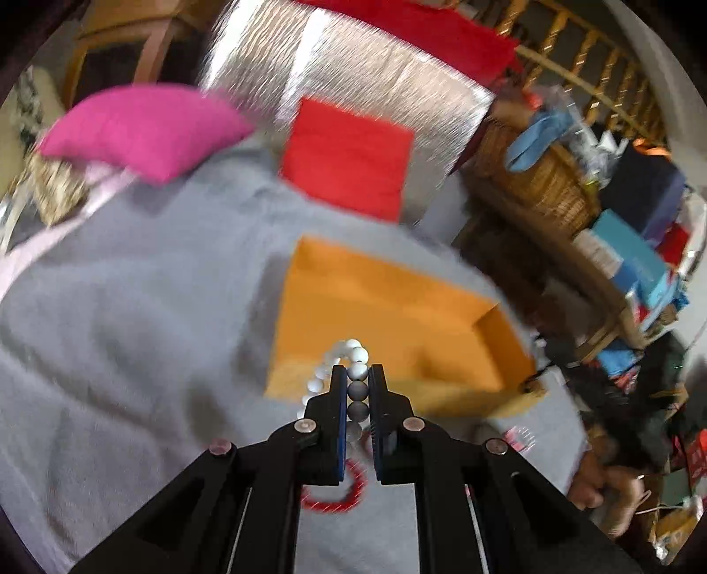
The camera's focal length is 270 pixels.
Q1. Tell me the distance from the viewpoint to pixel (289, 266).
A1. I'd estimate 14.8 inches.

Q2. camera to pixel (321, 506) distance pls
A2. I'd estimate 6.6 inches.

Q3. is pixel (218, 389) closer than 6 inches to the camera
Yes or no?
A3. No.

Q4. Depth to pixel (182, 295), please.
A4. Close to 10.4 inches.

